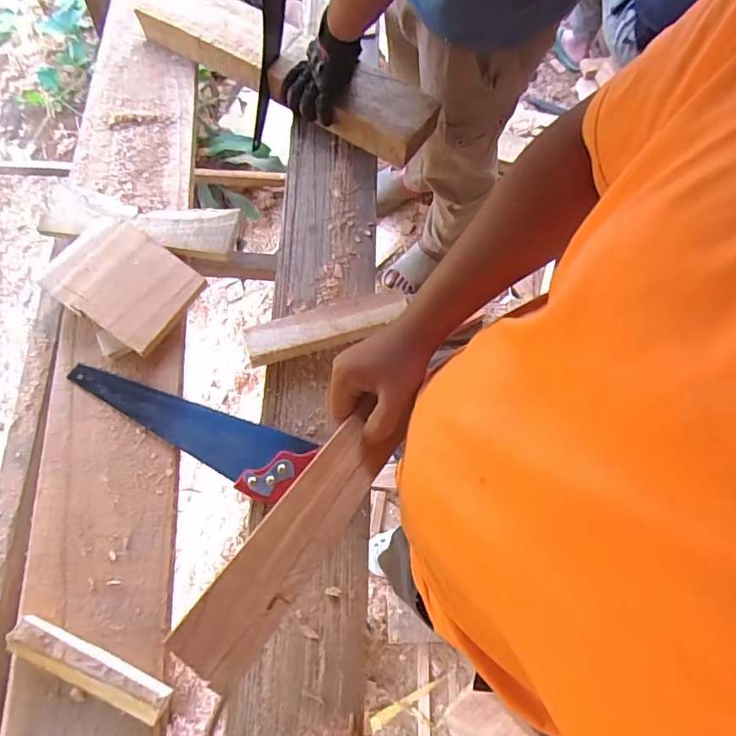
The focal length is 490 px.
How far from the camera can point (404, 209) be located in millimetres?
1647

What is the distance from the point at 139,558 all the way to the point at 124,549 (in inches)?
0.89

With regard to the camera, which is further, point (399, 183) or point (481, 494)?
point (399, 183)

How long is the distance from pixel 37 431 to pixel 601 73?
7.074 feet

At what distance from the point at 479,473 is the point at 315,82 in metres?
0.77

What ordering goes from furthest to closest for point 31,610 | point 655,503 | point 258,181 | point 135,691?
point 258,181, point 31,610, point 135,691, point 655,503

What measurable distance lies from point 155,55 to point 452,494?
105.7 centimetres

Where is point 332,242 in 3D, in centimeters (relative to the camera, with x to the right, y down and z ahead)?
(-5.8, -20.4, 80.1)

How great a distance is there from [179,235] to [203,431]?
318 mm

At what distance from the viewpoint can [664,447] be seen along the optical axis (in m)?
0.18

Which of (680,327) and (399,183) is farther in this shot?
(399,183)

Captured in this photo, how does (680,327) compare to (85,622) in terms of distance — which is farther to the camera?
(85,622)

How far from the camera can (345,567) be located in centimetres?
61.4

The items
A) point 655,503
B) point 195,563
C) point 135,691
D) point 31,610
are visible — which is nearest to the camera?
point 655,503

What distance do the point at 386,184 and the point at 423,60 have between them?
2.247ft

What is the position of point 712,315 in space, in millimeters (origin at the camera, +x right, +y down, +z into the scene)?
(121, -19, 174)

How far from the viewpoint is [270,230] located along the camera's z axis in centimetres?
193.3

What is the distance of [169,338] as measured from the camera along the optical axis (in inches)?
28.12

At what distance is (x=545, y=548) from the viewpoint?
0.761ft

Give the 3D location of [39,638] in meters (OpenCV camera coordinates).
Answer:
(-0.360, 0.297, 0.537)

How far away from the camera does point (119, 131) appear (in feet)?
2.89

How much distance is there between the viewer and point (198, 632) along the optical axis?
35.4 cm

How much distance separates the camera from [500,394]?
0.30 m
